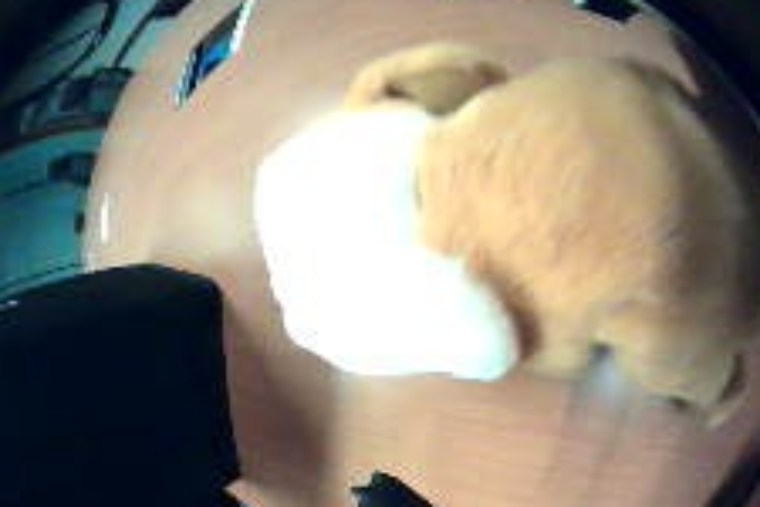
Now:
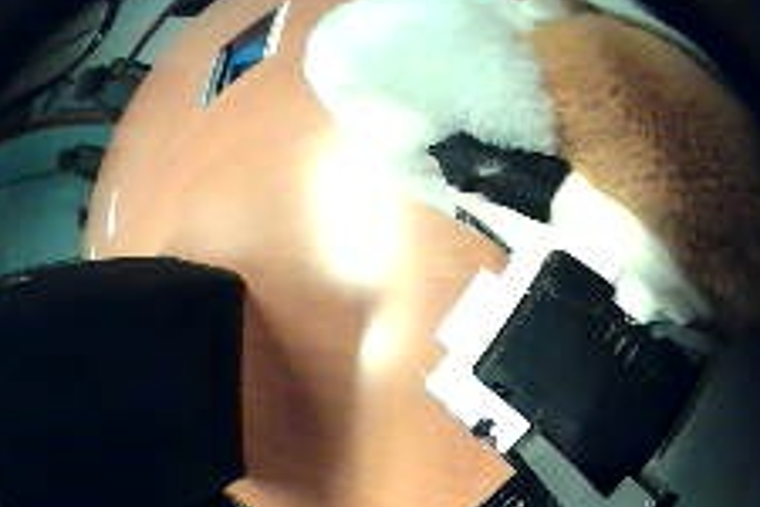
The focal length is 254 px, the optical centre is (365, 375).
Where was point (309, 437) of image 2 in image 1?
[293, 440]
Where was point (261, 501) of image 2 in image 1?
[259, 501]
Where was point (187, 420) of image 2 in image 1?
[175, 427]
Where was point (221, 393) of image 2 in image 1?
[207, 398]
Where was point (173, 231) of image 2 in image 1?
[159, 233]
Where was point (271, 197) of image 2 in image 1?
[241, 198]
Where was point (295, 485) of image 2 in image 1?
[286, 485]
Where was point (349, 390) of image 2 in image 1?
[327, 393]
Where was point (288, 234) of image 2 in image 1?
[258, 235]
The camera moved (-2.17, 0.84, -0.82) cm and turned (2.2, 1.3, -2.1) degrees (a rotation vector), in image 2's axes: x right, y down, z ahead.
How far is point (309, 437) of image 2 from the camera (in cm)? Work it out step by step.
In image 1: (293, 440)
Lens distortion: small
Corrected for the turn = (293, 440) rotated by (-2.2, -1.3, 2.1) degrees = (283, 448)
Shift in x = 283 − 309 = -26 px
Pixels from centre = 283 − 365 = -82 px
Depth = (focal length × move right − pixels from centre × move ahead) / shift = (254 × (-2.17) − (-82) × (-0.82)) / (-26) = (-551.18 − 67.24) / (-26) = -618.42 / (-26) = 23.8 cm
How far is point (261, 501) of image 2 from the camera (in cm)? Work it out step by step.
In image 1: (259, 501)
Lens distortion: too large to triangulate
Depth ≈ 33.7 cm
